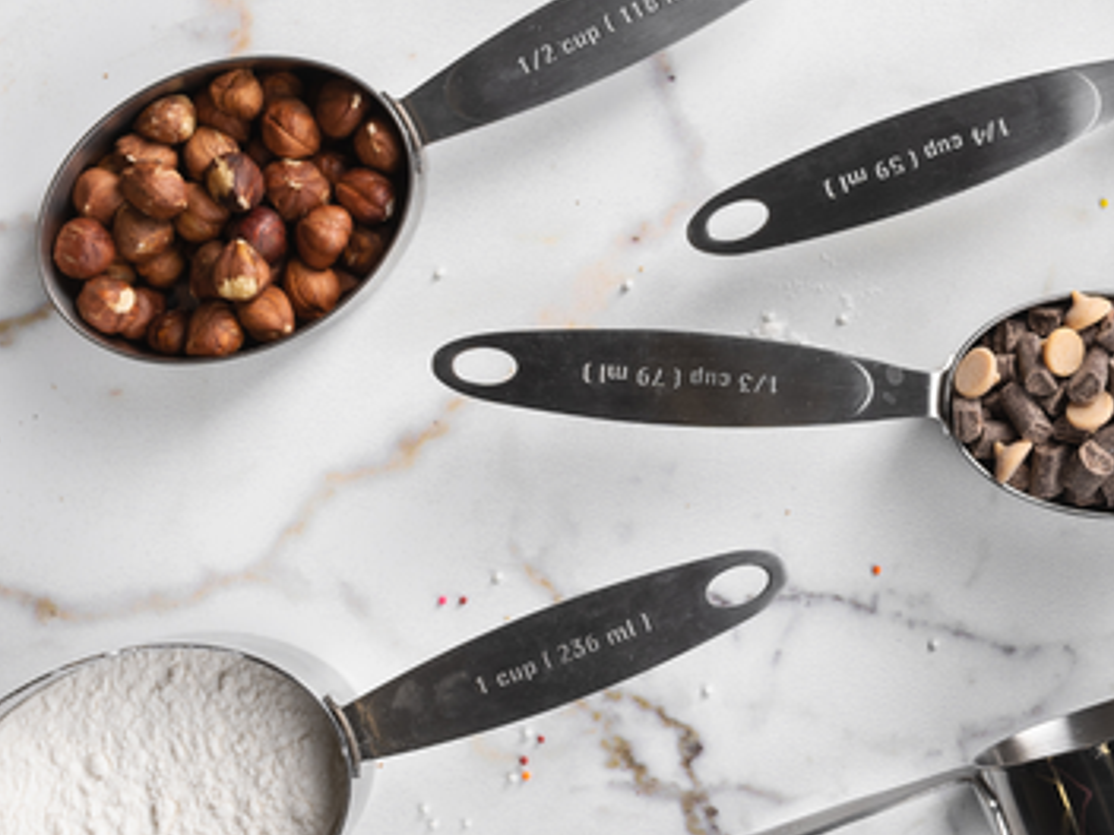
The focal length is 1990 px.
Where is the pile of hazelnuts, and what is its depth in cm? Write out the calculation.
Location: (232, 213)
Edge pixels: (77, 292), (394, 131)
Span in the image = √((394 − 77)² + (292 − 131)²) = 356 px
Real span ≈ 7.6 cm
Depth = focal length × real span ÷ span in the image = 1990 × 7.6 ÷ 356 = 42.5 cm
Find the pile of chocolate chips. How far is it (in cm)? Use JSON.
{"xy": [1112, 406], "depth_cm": 43.5}
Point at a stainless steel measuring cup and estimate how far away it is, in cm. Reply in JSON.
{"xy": [371, 729], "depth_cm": 43.3}
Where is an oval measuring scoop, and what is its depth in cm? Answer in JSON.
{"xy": [204, 773], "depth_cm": 43.4}
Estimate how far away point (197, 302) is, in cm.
43.3
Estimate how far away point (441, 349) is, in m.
0.439
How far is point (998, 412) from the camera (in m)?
0.442
